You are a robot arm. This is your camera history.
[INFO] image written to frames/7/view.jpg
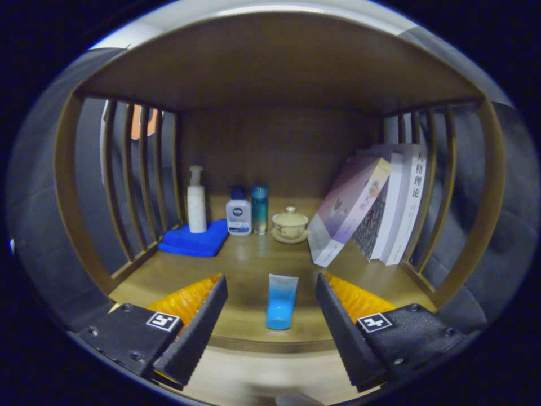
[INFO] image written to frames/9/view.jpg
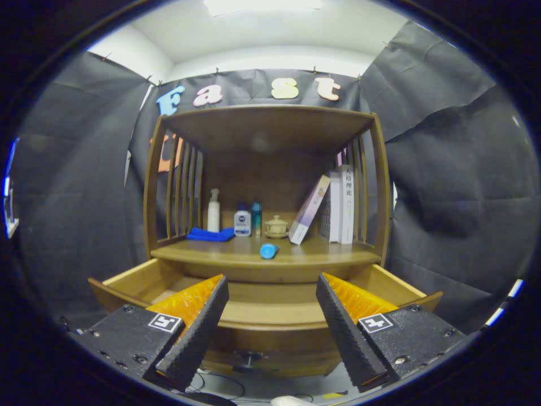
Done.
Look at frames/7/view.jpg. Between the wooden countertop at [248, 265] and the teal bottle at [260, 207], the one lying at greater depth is the teal bottle.
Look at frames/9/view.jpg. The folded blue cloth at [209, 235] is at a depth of 548 millimeters.
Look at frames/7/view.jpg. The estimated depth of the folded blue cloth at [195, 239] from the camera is 362 millimeters.
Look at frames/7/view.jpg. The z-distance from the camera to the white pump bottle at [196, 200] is 413 millimeters.
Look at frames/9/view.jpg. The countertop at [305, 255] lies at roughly 404 millimeters from the camera.
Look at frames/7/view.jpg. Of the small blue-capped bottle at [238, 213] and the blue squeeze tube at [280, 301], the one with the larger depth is the small blue-capped bottle.
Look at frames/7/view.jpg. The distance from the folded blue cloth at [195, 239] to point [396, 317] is 383 millimeters.
